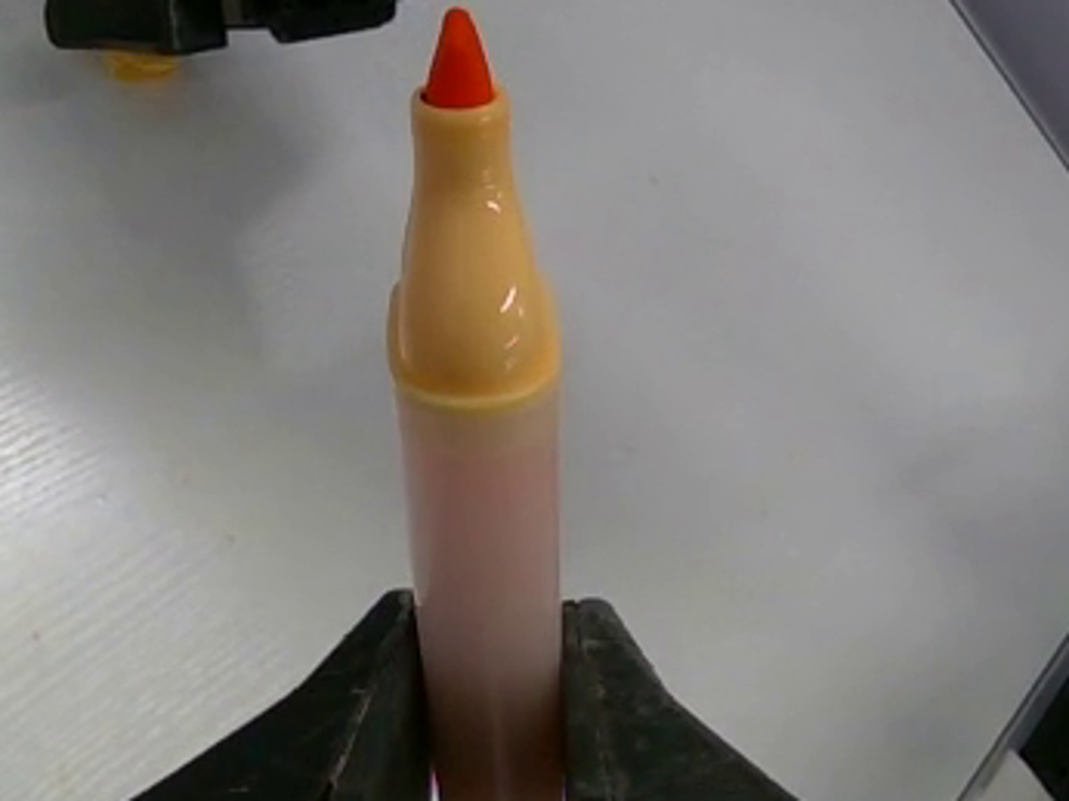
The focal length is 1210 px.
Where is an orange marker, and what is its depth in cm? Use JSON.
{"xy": [471, 323], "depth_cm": 9.4}
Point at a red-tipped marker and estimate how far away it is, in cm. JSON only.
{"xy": [458, 75], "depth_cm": 8.7}
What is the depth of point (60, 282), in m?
0.37
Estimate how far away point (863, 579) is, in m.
0.51
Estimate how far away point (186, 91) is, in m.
0.41
